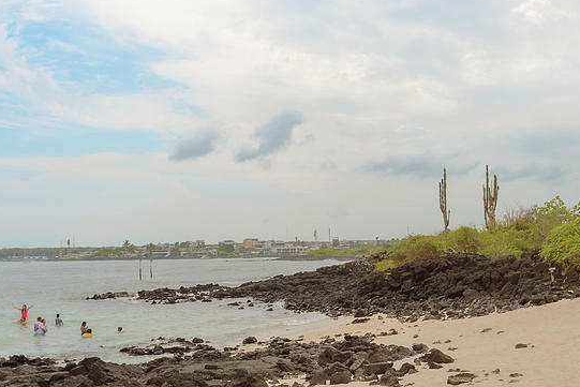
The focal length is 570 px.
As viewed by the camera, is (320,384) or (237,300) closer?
(320,384)

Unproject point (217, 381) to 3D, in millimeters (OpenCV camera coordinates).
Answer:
(-1526, 3976, 11863)

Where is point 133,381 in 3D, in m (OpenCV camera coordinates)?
(-3.37, 4.08, 12.28)

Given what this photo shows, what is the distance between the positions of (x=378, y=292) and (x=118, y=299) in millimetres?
24226

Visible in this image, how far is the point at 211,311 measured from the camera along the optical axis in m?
34.6

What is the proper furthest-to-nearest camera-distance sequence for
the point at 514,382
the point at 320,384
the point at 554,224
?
the point at 554,224, the point at 320,384, the point at 514,382

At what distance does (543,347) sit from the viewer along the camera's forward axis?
1171 cm

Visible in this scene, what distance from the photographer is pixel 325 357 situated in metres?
13.4

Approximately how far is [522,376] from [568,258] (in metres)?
14.6

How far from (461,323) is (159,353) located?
10.3 metres

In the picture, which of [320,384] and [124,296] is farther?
[124,296]

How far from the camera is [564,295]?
1845cm

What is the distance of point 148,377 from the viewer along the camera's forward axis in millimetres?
12835

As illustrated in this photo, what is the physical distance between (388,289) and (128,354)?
15902 mm

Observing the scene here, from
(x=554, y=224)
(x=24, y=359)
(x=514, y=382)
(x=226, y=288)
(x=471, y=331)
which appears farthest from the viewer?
(x=226, y=288)

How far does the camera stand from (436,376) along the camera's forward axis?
405 inches

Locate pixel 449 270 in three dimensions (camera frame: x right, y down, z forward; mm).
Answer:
(8532, 4152, 29540)

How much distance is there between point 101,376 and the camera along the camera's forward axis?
13072 millimetres

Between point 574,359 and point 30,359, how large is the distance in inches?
657

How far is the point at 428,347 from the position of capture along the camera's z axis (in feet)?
45.2

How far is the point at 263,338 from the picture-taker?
2190cm

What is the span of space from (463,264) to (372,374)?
71.0 feet

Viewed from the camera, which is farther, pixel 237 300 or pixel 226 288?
pixel 226 288
